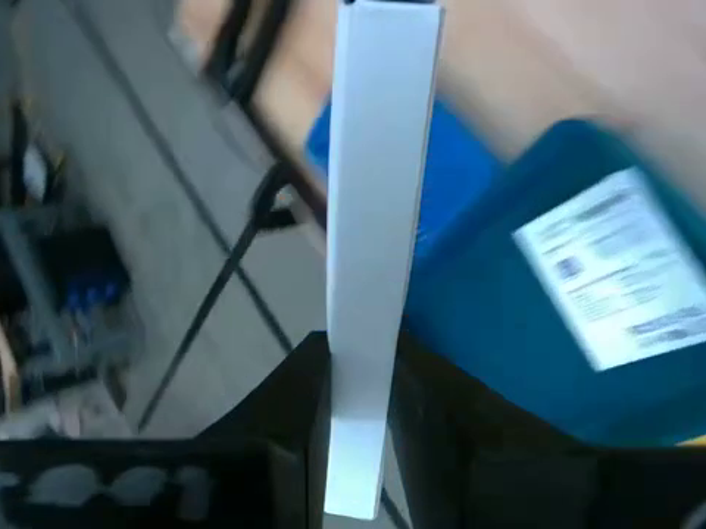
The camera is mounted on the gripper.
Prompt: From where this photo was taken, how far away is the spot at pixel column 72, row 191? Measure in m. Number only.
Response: 3.451

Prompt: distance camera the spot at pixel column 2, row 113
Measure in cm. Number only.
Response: 404.9

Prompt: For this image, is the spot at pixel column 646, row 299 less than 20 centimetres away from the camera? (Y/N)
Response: N

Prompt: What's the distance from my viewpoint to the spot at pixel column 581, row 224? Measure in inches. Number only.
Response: 12.9

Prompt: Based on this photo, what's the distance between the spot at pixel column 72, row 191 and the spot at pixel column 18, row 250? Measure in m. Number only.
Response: 0.718

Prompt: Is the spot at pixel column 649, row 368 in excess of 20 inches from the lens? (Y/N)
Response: N

